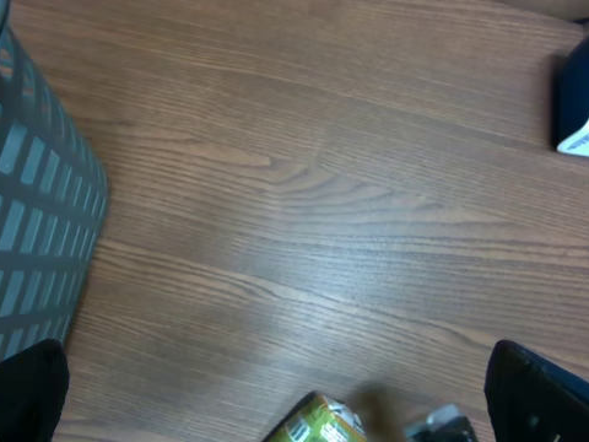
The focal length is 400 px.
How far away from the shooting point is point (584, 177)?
0.45 metres

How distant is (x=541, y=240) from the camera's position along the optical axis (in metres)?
0.43

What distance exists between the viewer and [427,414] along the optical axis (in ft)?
1.28

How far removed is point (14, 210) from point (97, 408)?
233 mm

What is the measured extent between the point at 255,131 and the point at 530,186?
299 mm

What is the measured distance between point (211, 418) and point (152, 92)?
32.8 cm

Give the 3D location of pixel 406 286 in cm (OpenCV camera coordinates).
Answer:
(11.2, 6.6, 40.7)

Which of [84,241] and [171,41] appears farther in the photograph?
[171,41]

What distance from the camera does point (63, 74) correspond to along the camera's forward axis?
1.311ft

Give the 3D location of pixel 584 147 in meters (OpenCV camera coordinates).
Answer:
(0.303, -0.076, 0.431)

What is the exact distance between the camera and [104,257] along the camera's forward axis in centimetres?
37.6

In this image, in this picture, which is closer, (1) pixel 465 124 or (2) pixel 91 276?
(2) pixel 91 276

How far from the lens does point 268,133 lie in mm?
415

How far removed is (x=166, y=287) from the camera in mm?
379

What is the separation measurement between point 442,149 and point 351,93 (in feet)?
0.37

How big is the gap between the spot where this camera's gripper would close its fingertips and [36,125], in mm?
200

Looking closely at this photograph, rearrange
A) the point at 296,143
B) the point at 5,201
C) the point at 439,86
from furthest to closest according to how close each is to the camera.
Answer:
1. the point at 439,86
2. the point at 296,143
3. the point at 5,201

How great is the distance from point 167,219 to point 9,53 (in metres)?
0.23

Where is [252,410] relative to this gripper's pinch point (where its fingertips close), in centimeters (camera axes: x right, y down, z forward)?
(-3.3, 14.4, 27.6)

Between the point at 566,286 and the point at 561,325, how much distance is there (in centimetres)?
4.1

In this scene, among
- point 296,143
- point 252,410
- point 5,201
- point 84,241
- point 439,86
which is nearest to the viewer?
point 5,201

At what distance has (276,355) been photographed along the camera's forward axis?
38.1 centimetres

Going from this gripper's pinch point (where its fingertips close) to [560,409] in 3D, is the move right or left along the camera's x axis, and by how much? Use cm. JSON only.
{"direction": "right", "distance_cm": 5.2}

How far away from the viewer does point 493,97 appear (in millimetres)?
451

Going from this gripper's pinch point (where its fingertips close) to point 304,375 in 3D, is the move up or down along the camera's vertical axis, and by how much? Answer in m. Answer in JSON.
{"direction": "down", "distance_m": 0.113}

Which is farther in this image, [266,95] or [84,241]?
[266,95]

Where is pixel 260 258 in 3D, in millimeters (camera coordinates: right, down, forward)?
(-34, 37, 394)
